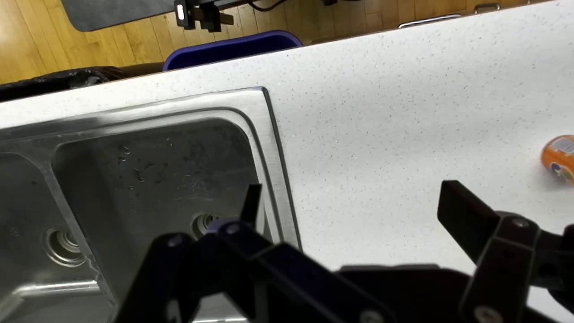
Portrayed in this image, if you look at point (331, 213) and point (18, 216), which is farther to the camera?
point (18, 216)

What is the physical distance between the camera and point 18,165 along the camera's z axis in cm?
70.3

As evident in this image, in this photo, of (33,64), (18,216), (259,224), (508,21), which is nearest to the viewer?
(259,224)

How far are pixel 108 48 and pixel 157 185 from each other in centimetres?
106.7

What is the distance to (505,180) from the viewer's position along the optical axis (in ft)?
1.626

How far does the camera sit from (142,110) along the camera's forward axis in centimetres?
51.1

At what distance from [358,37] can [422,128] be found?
16.1 cm

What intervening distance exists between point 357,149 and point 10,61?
5.821 feet

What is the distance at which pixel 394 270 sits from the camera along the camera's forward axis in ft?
0.321

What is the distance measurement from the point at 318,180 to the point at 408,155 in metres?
0.142

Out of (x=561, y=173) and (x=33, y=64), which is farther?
(x=33, y=64)

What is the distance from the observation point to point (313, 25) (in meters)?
1.359

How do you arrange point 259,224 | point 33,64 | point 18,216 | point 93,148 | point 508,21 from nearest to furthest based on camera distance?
point 259,224 < point 508,21 < point 93,148 < point 18,216 < point 33,64

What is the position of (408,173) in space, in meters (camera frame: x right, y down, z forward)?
(0.184, 0.018, 0.509)

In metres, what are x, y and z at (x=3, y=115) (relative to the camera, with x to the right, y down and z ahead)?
(-0.462, -0.076, 0.533)

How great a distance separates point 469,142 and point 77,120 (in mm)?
602

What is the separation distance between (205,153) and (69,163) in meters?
0.246

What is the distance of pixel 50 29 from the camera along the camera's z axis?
4.733 ft

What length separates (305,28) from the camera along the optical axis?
1364 mm

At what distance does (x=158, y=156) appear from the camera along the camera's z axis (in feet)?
2.195

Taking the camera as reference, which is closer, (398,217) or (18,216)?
(398,217)

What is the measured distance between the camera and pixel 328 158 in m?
0.514

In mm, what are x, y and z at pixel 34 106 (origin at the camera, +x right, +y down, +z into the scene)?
(-407, -88, 525)
